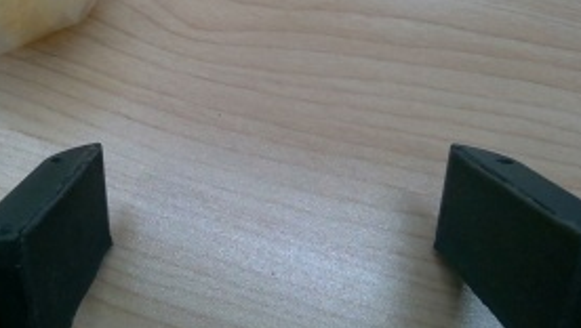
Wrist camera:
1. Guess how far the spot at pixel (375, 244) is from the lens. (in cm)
10.8
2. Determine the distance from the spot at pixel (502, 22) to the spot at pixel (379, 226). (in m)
0.079
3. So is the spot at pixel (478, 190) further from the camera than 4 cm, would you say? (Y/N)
Y
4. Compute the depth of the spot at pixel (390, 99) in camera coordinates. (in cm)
12.7
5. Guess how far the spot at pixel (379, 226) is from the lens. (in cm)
11.0
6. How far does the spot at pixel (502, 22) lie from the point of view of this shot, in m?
0.144
